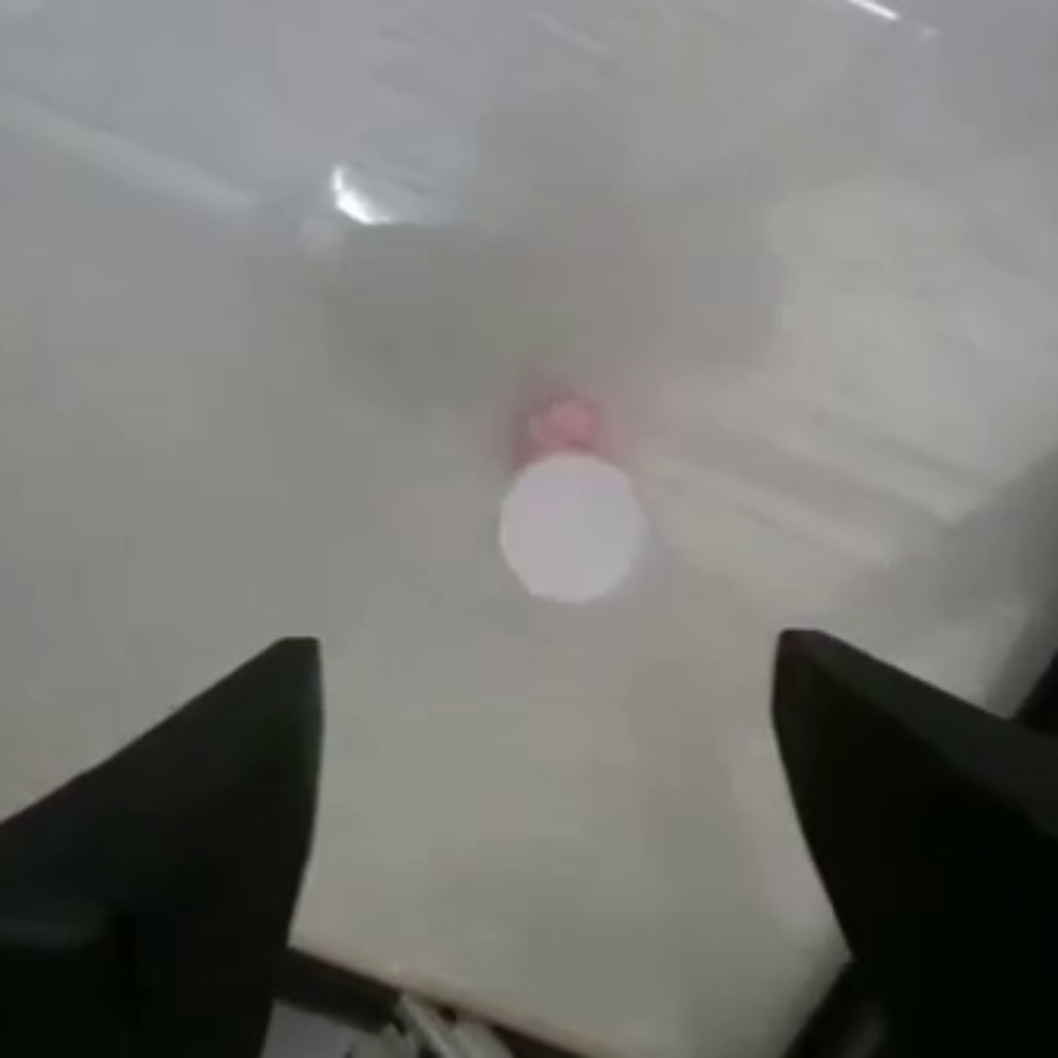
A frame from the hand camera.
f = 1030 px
[INFO] width of the white cap in scene: 2.6cm.
